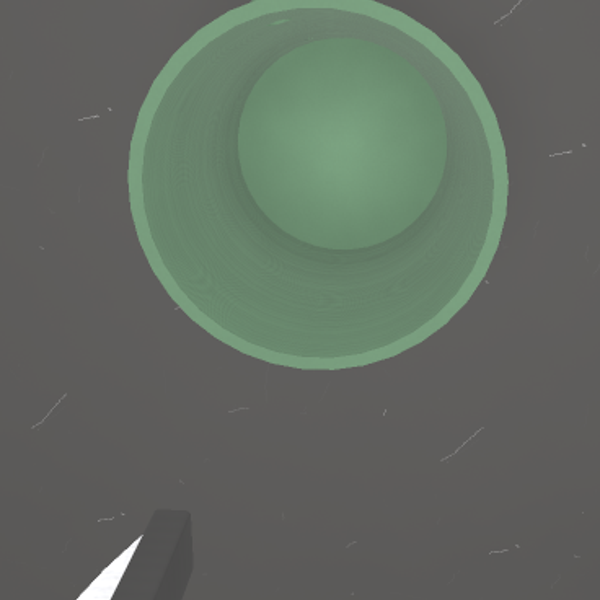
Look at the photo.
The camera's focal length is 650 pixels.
Do we move right or left to line up with the mug @ x=315, y=165? Left
What distance along the pointing axis separates the jaws from the mug @ x=315, y=165? 140 mm
Horizontal and vertical move so the jaws point at the spot at x=209, y=126? Left 56 mm, up 65 mm
Should you shift left or right to be lined up with the spot at x=312, y=260? Left
Hand frame: the mug @ x=315, y=165's up/down offset from the tool axis? Up 47 mm
Given the wrist camera frame, should the end effector be moved up or down to point directly at the spot at x=312, y=260? Up
Along the direction of approach, how far does the spot at x=209, y=126 lie ahead of the tips? 95 mm
